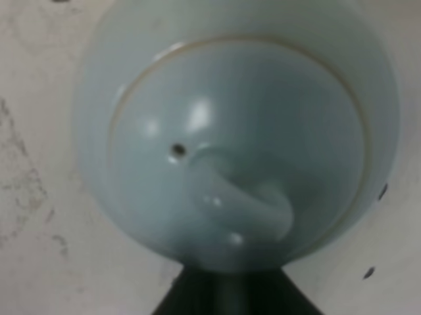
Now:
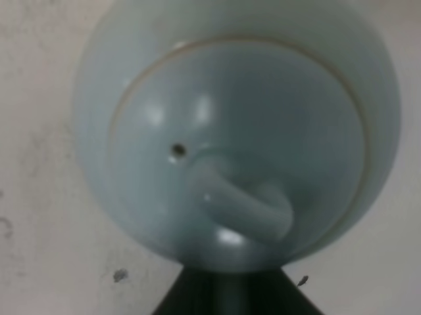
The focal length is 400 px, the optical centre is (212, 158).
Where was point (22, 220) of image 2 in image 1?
[75, 236]
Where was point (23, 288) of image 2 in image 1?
[84, 303]
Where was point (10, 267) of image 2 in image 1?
[69, 283]
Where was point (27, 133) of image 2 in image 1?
[70, 149]
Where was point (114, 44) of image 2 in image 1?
[146, 47]
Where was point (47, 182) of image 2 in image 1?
[96, 195]
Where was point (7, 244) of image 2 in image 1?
[64, 261]
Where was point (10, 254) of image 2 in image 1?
[68, 271]
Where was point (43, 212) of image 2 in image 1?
[95, 226]
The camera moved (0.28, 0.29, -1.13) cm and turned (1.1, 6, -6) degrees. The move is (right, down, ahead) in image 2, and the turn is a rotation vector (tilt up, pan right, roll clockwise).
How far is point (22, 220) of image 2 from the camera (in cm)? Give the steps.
In image 1: (75, 236)
Lens distortion: small
With the camera's turn undone = (75, 236) rotated by (-1.1, -6, 6) degrees = (17, 230)
Parallax in y = 230 − 220 = 10 px
Pixels from centre = 230 − 158 = 72 px
Depth = (focal length × move down − pixels from centre × move ahead) ÷ parallax = (400 × 0.29 − 72 × (-1.13)) ÷ 10 = (116 − (-81.36)) ÷ 10 = 197.36 ÷ 10 = 19.7 cm
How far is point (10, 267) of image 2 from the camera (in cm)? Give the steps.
In image 1: (69, 283)
Lens distortion: small
With the camera's turn undone = (69, 283) rotated by (-1.1, -6, 6) degrees = (5, 279)
Parallax in y = 279 − 267 = 12 px
Pixels from centre = 279 − 158 = 121 px
Depth = (focal length × move down − pixels from centre × move ahead) ÷ parallax = (400 × 0.29 − 121 × (-1.13)) ÷ 12 = (116 − (-136.73)) ÷ 12 = 252.73 ÷ 12 = 21.1 cm
